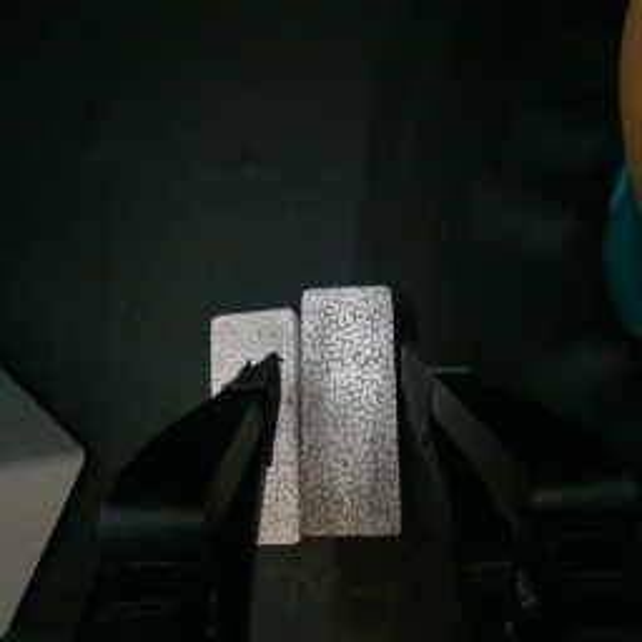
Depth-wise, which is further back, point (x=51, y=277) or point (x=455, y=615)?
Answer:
Point (x=51, y=277).
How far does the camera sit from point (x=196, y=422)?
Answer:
3.7 inches.
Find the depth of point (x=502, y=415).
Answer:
3.5 inches.
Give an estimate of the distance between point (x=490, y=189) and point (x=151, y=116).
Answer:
6.7 inches.
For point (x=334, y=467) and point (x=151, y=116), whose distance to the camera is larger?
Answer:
Point (x=151, y=116).
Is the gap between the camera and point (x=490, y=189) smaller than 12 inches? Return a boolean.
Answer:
True
